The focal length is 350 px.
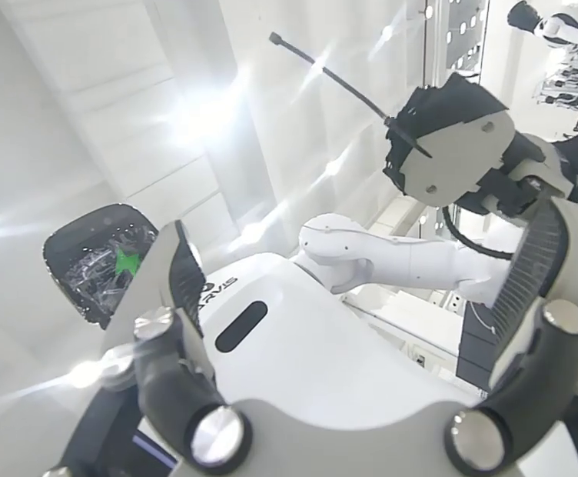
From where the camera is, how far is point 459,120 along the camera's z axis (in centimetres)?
13.5

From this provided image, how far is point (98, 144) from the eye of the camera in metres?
4.689

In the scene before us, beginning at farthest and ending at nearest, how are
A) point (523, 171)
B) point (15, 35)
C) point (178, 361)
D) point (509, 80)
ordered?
point (509, 80) → point (15, 35) → point (523, 171) → point (178, 361)

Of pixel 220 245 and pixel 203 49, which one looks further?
pixel 220 245

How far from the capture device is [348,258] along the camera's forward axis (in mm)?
576

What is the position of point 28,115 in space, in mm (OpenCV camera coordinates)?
(-2859, -1434, 4341)

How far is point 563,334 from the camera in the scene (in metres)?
0.064

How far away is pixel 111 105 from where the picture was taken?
453.1 centimetres

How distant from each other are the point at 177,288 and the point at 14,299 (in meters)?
5.261

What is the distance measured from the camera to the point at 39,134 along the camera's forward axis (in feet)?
14.609

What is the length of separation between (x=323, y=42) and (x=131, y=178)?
3651mm

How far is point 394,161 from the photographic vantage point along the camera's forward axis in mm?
157

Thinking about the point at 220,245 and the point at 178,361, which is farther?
the point at 220,245

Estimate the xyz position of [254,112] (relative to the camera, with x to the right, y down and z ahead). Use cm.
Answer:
(-49.6, -195.6, 523.2)

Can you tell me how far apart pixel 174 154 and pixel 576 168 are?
5.436m

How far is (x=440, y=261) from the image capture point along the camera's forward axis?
511mm

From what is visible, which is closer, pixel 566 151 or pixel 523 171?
pixel 523 171

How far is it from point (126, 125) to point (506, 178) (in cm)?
524.2

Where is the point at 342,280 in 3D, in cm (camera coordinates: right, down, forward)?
(9.9, 6.9, 60.4)

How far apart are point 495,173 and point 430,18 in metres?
8.592

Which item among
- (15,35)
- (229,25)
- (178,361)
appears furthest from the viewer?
(229,25)

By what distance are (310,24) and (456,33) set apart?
151.59 inches

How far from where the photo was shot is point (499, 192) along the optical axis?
15.8 centimetres
